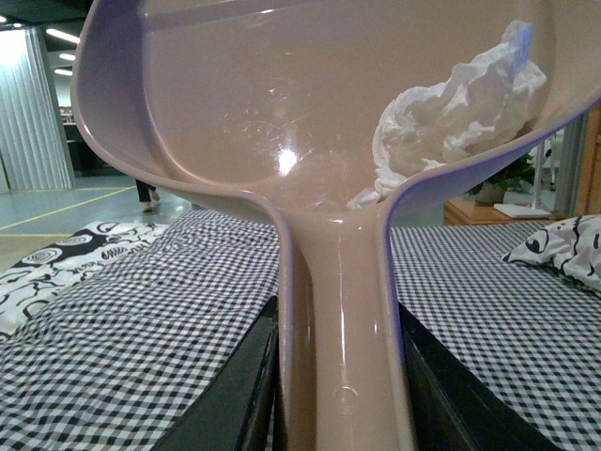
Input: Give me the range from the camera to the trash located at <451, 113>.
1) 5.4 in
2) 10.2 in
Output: 1) 5.4 in
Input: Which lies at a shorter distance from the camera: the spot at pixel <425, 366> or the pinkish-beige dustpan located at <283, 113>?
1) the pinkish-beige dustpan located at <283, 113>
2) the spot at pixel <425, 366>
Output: 2) the spot at pixel <425, 366>
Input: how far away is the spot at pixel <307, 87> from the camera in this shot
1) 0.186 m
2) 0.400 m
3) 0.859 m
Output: 1) 0.186 m
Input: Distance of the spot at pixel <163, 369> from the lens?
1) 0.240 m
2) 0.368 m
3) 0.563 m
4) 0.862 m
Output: 3) 0.563 m
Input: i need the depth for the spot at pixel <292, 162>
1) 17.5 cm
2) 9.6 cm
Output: 1) 17.5 cm
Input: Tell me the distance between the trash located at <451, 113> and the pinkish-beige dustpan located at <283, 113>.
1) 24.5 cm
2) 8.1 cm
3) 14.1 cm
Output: 2) 8.1 cm
